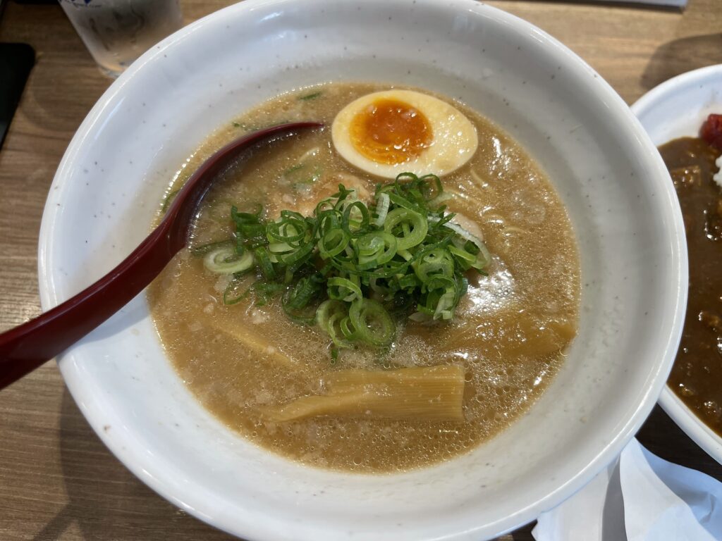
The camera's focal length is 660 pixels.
Roughly how long would you say the egg white is? -> around 2.2 inches
When you look at this picture and think about how far things are from the camera, which would you say is nearer, the bamboo shoot strip at (383, 395) or the egg yolk? -> Should be the bamboo shoot strip.
Tell me how far into the scene the egg white sits, measured from the camera. -> That's 9.9 inches.
